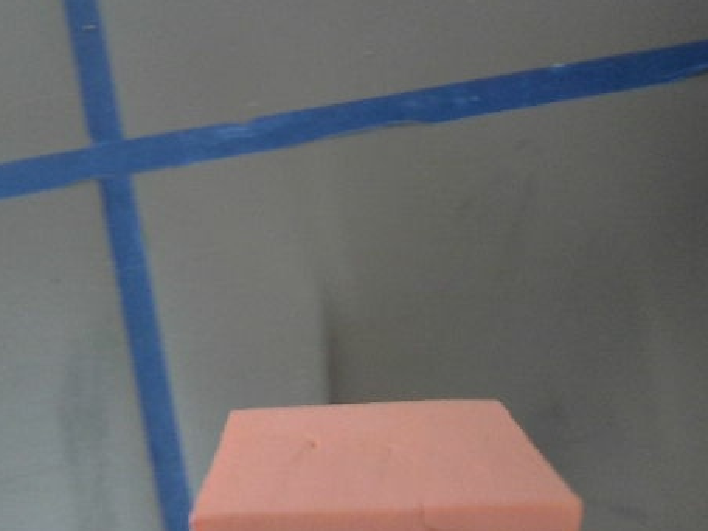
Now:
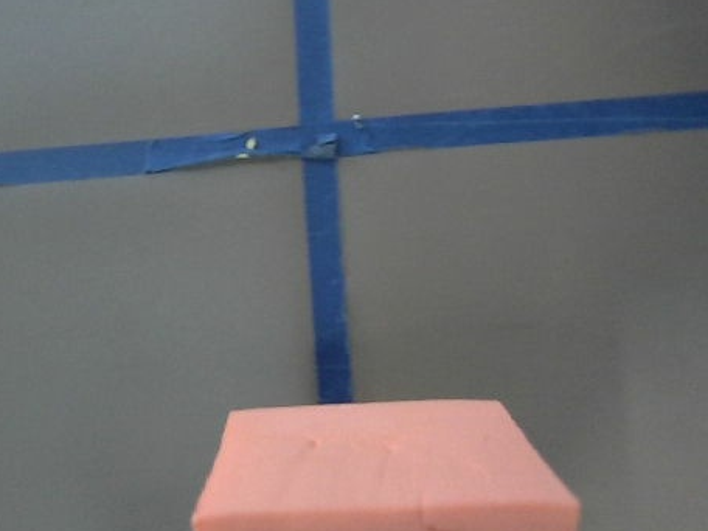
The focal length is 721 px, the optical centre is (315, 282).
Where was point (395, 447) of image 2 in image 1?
moved
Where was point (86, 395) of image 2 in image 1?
out of view
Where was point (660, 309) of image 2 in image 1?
out of view
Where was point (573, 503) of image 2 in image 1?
moved
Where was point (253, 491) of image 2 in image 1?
moved
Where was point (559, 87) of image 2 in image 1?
out of view
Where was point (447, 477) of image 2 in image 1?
moved
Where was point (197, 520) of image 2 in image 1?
moved
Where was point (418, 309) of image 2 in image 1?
out of view
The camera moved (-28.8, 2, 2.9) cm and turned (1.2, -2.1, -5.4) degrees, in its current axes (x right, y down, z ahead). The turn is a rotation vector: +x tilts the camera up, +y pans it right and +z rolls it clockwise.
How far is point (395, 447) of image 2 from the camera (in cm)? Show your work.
Same point in image 1: it moved, so can't triangulate
Depth ≈ 13.5 cm
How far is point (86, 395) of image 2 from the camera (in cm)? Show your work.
Same point in image 1: out of view, so can't triangulate
Depth ≈ 21.3 cm
